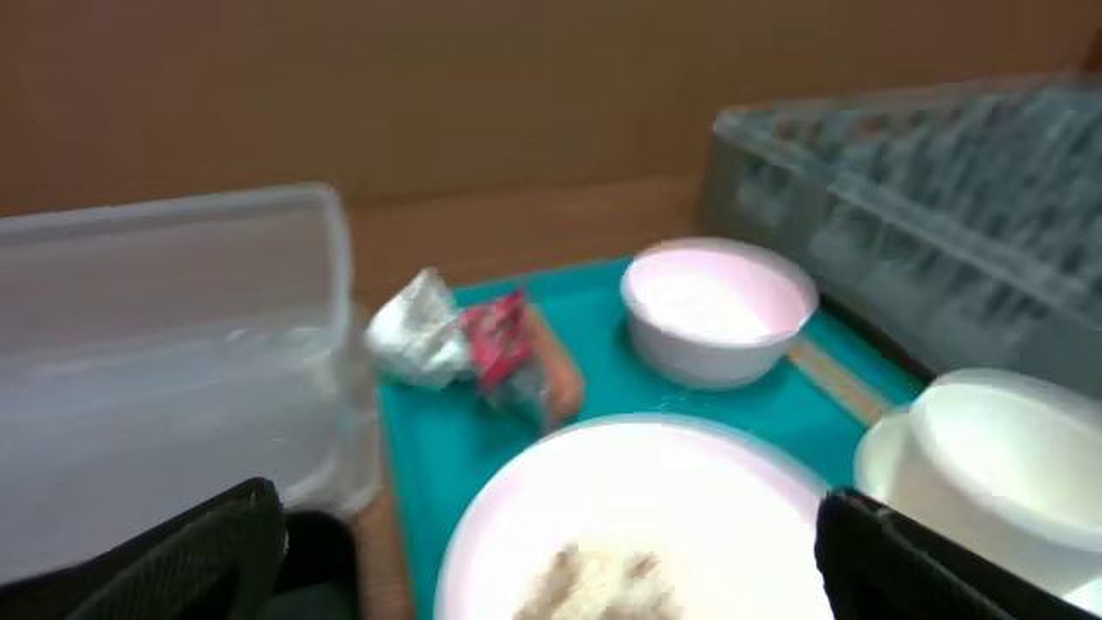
To bring the white bowl @ <720, 300> to the middle of the view, should the image content be dragged right or left?
left

Would the NumPy slice img[:, :img.shape[1] // 2] include the white cup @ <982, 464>?
no

